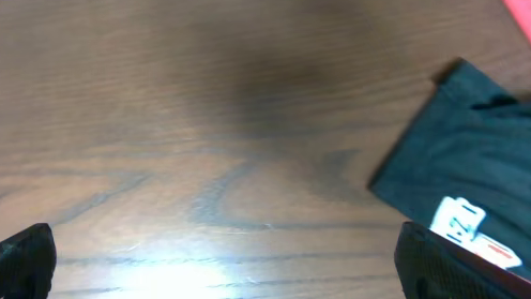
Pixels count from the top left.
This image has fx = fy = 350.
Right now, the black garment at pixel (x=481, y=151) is twenty-five centimetres from the gripper tips.
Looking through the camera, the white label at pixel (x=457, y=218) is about twenty-four centimetres away.
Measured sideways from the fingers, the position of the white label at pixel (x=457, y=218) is sixteen centimetres right.
